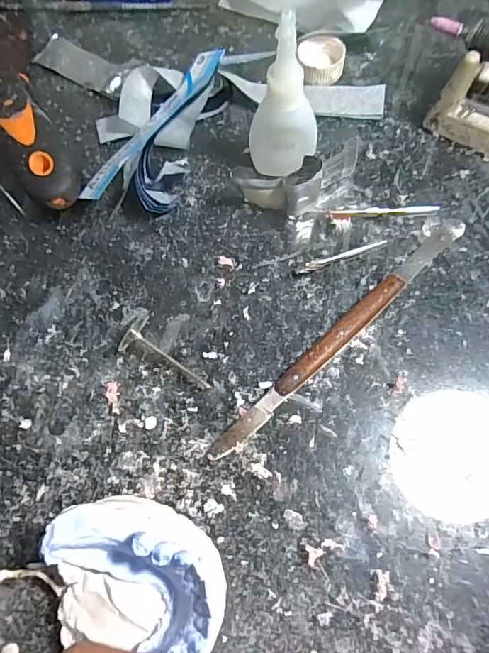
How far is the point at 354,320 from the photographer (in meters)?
0.230

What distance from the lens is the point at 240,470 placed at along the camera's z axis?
214 millimetres

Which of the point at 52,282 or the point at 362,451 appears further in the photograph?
the point at 52,282

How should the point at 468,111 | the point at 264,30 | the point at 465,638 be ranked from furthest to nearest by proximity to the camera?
the point at 264,30
the point at 468,111
the point at 465,638

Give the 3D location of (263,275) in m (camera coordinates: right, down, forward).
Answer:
(0.010, -0.027, 0.251)

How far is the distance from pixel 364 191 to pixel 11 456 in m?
0.227

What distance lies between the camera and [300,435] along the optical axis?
0.219 metres

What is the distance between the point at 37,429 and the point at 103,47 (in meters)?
0.253

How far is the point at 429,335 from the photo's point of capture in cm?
23.5

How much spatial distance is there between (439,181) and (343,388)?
0.135 meters

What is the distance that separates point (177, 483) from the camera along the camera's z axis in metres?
0.213

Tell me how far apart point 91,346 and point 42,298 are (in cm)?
4.1

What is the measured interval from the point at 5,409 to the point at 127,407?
6.0 centimetres

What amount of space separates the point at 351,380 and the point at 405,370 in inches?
1.02

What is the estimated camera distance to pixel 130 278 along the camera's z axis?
0.831 ft

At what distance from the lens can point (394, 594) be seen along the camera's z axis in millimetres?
193

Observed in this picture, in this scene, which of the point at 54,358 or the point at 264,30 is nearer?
the point at 54,358

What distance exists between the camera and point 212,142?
28.5 cm

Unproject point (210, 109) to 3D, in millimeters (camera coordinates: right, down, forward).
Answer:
(-21, -133, 291)

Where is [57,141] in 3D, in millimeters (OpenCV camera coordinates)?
(-102, -100, 258)

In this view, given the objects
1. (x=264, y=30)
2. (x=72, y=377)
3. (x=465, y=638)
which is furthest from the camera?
(x=264, y=30)

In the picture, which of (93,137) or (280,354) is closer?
(280,354)

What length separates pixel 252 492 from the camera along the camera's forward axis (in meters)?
0.210
